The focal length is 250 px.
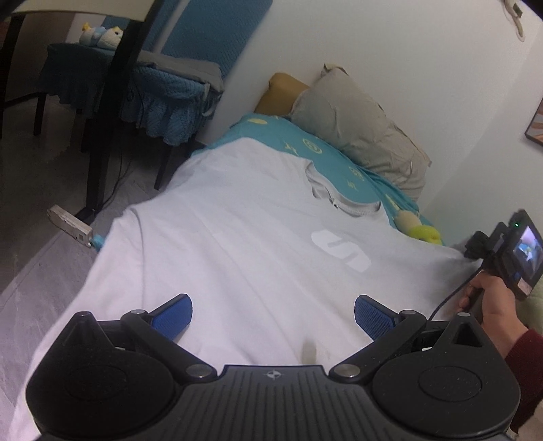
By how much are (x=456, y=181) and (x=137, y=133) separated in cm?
174.3

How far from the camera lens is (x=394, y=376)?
0.174ft

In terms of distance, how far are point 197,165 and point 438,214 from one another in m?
1.385

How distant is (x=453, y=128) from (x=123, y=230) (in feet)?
5.053

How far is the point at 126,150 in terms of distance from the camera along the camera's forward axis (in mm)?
938

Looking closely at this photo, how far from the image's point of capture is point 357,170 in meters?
0.927

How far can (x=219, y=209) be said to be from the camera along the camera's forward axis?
29.4 cm

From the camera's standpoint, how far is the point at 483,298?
253 millimetres

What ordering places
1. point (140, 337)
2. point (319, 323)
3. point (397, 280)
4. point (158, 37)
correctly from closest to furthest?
1. point (140, 337)
2. point (319, 323)
3. point (397, 280)
4. point (158, 37)

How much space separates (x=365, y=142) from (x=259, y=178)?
737mm

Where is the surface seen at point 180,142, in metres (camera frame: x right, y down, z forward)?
(-0.334, -0.325, 0.802)

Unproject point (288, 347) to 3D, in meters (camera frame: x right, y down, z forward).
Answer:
(0.011, 0.089, 0.186)

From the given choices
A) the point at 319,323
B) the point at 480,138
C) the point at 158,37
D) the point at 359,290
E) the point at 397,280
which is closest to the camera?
the point at 319,323

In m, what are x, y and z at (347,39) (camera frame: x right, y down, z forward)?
(0.338, -0.912, 0.879)

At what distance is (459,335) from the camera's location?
75mm

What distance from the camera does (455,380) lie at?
0.045 meters

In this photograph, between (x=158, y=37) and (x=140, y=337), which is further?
(x=158, y=37)

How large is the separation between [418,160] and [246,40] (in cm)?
98.3

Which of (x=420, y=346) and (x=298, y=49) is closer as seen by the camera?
(x=420, y=346)

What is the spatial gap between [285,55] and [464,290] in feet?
3.769

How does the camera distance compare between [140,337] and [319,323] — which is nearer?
[140,337]

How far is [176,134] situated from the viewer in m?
0.775

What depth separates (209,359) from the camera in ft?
0.504
